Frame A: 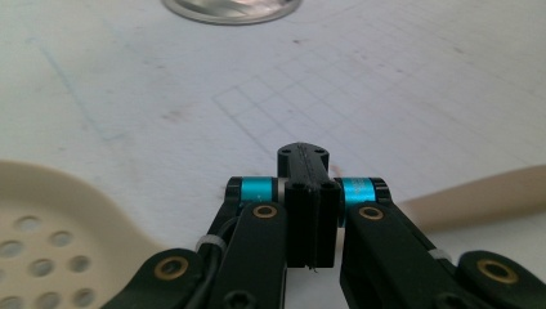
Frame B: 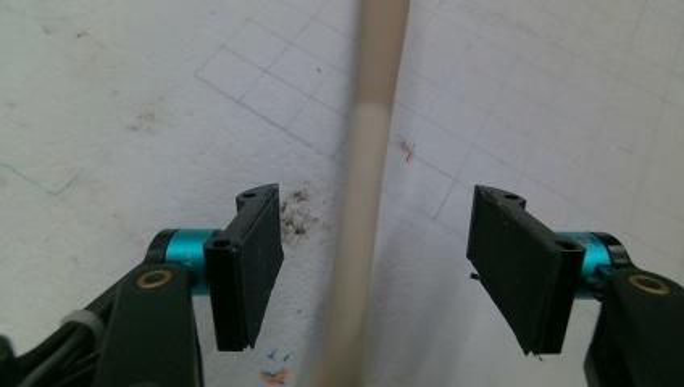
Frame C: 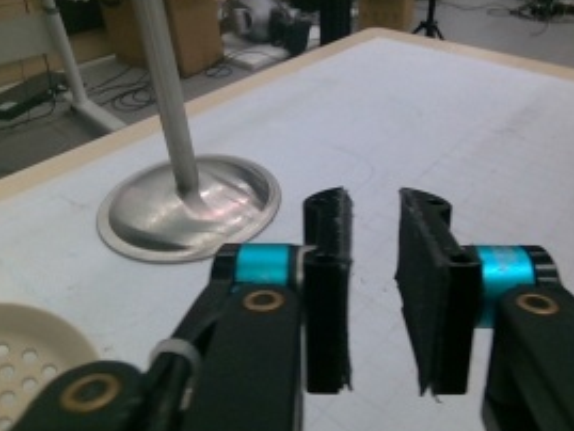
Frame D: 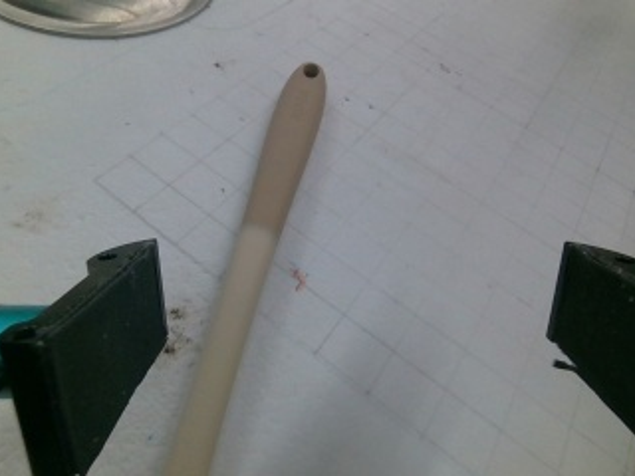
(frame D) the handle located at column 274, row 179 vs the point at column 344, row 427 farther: The handle located at column 274, row 179
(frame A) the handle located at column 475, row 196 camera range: 13.9 centimetres
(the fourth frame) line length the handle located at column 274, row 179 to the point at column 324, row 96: 6.5 centimetres
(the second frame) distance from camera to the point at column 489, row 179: 14.7 centimetres
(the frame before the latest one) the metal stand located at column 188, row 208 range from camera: 38.0 centimetres
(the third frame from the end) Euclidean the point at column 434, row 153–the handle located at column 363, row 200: 3.8 centimetres
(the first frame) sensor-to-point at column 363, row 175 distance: 15.8 centimetres
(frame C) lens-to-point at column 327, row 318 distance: 8.0 centimetres
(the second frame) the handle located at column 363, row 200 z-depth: 13.8 centimetres
